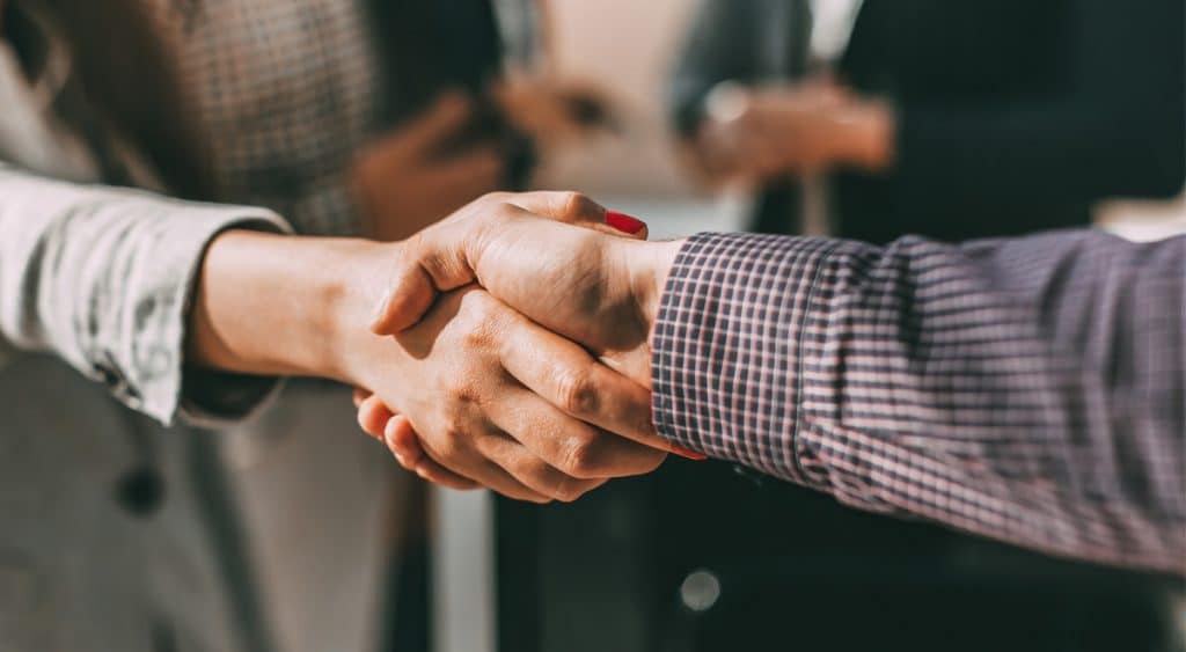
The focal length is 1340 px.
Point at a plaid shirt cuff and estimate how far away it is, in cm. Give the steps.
Position in the image: (737, 348)
Edge pixels: (725, 456), (748, 236)
Apparent size = sqrt((748 - 725)^2 + (456 - 236)^2) = 221 px
Actual size ≈ 10.5 cm
Distance from the camera = focal length * actual size / apparent size = 1340 * 10.5 / 221 = 63.7 cm
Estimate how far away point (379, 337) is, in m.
0.730
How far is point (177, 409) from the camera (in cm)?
76.6
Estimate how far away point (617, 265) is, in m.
0.667
